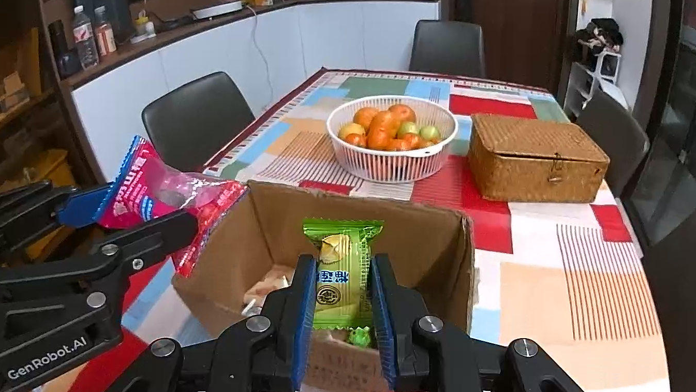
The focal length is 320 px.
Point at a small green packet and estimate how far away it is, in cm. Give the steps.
Position in the image: (342, 242)
Opposite edges: (342, 220), (342, 328)
Size in the image = 328 − 220 = 108 px
Real size ≈ 4.0 cm
Depth = focal length × real size ÷ size in the image = 320 × 4.0 ÷ 108 = 11.9 cm
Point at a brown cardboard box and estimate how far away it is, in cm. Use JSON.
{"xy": [426, 240], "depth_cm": 30.2}
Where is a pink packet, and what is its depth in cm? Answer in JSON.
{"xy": [147, 188], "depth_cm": 14.8}
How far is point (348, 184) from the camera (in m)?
0.572
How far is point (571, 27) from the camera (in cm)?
157.8
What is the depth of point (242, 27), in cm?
139.8
